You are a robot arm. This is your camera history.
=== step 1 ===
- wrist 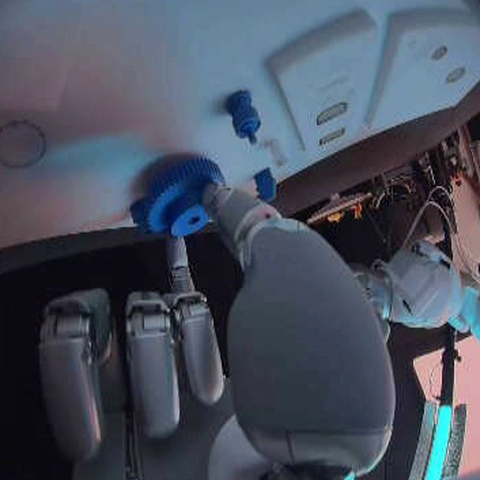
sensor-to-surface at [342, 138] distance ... 165 mm
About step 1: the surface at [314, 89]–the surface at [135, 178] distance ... 118 mm
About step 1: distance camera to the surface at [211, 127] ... 101 mm
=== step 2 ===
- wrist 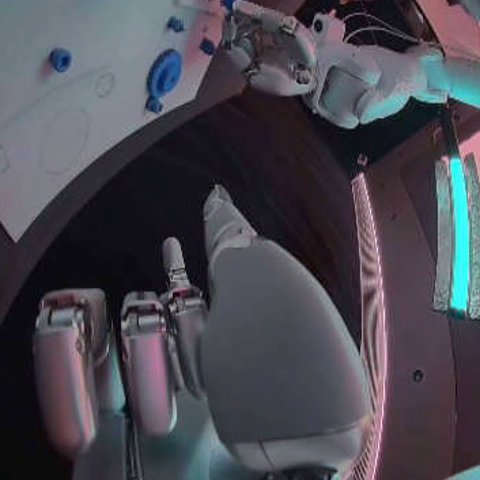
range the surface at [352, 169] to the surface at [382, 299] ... 1721 mm
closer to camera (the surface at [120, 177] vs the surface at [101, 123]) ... the surface at [101, 123]
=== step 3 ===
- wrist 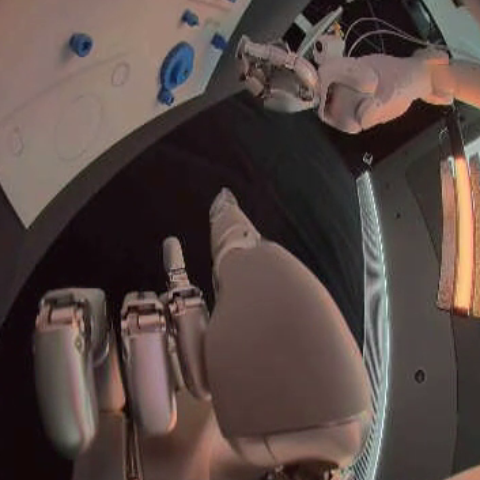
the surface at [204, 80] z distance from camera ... 330 mm
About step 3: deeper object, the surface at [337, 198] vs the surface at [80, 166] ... the surface at [337, 198]
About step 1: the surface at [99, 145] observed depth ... 68 mm
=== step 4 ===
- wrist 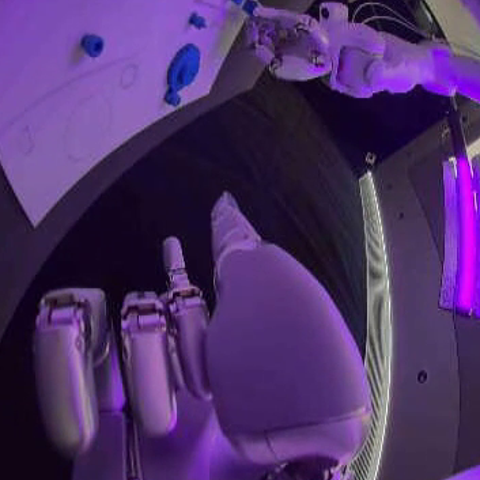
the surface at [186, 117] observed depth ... 391 mm
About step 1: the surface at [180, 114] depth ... 82 mm
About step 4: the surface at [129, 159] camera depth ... 277 mm
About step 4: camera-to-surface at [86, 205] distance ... 213 mm
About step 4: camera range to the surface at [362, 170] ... 2344 mm
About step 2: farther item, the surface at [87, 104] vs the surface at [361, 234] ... the surface at [361, 234]
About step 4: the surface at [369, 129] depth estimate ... 2072 mm
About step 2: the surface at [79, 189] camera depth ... 201 mm
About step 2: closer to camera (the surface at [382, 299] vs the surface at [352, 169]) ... the surface at [382, 299]
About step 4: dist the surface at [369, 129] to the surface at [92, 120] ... 2981 mm
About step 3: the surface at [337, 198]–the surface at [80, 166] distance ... 1866 mm
